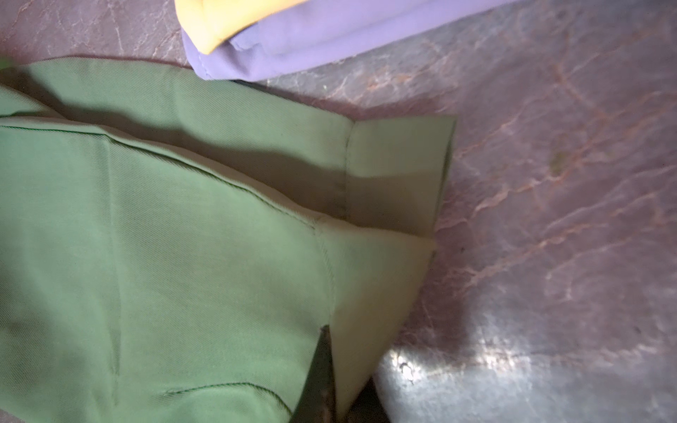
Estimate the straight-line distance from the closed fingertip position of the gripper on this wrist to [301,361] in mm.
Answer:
24

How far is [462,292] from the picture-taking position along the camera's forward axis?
9.8cm

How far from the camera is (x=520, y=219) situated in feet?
0.295

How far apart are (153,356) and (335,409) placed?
10.6 centimetres

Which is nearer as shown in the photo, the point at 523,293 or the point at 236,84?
the point at 523,293

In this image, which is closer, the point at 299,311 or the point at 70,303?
the point at 299,311

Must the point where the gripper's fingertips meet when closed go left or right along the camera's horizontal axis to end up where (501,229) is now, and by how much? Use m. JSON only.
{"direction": "right", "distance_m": 0.064}

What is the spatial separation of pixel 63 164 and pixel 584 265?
0.271 metres

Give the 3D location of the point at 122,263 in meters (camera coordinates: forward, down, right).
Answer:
(0.123, 0.027, -0.110)

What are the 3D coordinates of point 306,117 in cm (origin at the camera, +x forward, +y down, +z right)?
(10.9, -3.8, -1.3)

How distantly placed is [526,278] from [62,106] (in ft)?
0.964

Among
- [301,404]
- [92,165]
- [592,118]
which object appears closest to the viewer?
[301,404]

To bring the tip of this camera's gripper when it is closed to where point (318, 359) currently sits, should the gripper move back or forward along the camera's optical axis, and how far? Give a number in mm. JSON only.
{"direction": "back", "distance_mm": 20}

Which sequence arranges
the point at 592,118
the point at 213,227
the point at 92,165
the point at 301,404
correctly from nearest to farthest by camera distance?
the point at 301,404, the point at 592,118, the point at 213,227, the point at 92,165

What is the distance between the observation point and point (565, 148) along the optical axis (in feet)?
0.278

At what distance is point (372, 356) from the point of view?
75 millimetres

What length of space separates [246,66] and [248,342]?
117 mm

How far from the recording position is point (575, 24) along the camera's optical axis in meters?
0.082

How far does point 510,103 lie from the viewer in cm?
8.9

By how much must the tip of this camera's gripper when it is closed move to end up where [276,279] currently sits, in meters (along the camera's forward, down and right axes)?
(0.010, -0.021, -0.026)

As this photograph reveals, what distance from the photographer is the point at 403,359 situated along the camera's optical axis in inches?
4.20

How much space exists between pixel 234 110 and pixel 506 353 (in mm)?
155

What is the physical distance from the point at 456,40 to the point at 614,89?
0.177ft

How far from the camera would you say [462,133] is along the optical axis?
0.312 feet

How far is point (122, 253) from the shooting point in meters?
0.123

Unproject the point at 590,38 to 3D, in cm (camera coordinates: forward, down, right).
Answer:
(8.1, -5.4, 8.8)

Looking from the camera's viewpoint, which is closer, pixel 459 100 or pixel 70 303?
pixel 459 100
